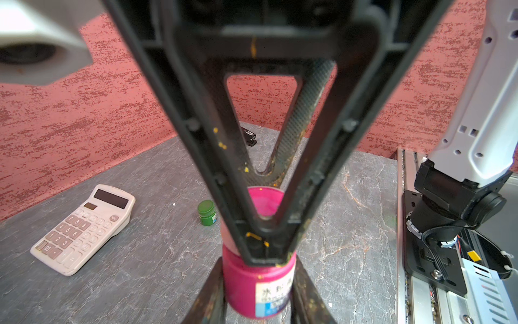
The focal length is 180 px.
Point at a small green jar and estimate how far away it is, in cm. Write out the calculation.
Location: (206, 212)
Edges: (204, 200), (210, 225)
Size in the image = sqrt((210 - 204)^2 + (225 - 200)^2) = 26 px
Real size ≈ 4.8 cm
Distance from the camera = focal length * real size / size in the image = 180 * 4.8 / 26 = 33.2 cm
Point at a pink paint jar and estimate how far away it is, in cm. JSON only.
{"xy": [259, 283], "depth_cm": 6.6}
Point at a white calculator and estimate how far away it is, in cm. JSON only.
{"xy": [84, 228], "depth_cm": 34.2}
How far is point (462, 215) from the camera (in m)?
0.23
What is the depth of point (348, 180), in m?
0.47
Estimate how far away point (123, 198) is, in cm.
37.5
